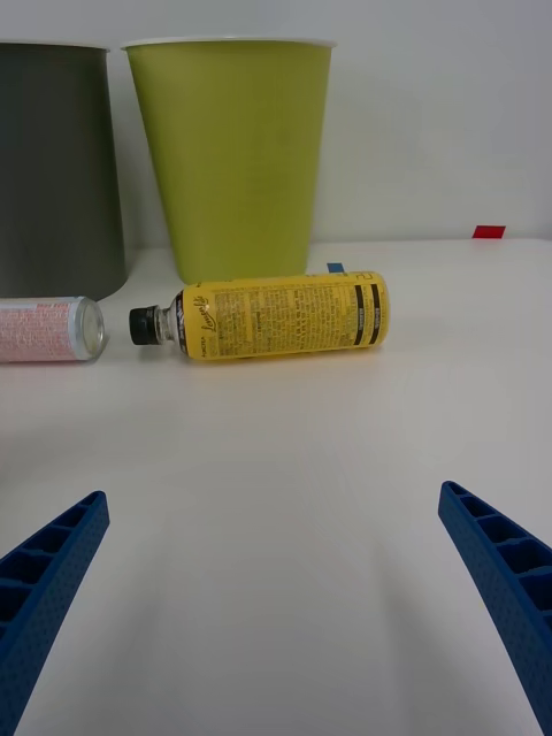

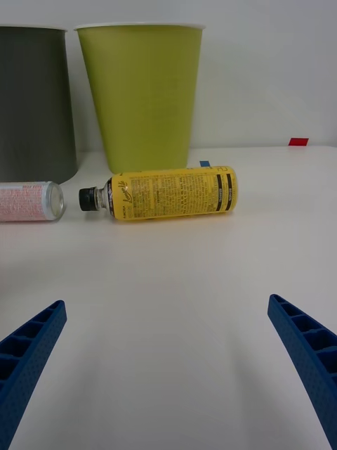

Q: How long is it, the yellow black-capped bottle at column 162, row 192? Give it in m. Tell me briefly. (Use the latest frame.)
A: Best guess, 0.203 m.
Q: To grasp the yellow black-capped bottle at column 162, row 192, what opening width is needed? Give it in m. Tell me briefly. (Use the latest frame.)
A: Around 0.063 m across.
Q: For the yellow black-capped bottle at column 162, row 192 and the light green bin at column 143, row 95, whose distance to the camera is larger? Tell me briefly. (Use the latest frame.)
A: Probably the light green bin.
